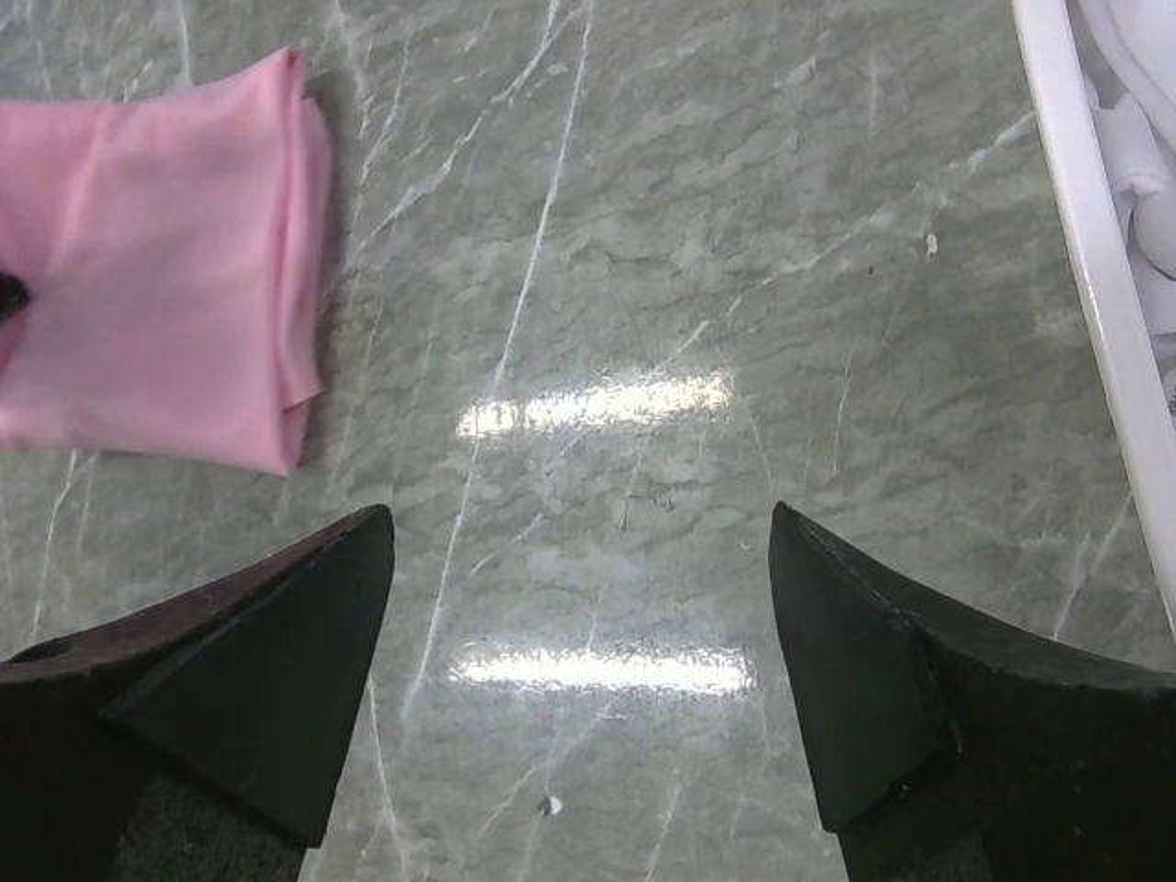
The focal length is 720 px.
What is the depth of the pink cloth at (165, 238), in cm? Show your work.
Physical size ≈ 18.3 cm
Edge pixels: (165, 98), (165, 452)
Size in pixels = 452 − 98 = 354 px
Depth = focal length × physical size ÷ size in pixels = 720 × 18.3 ÷ 354 = 37.2 cm
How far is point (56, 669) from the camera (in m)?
0.067
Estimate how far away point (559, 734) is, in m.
0.300
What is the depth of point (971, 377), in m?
0.244
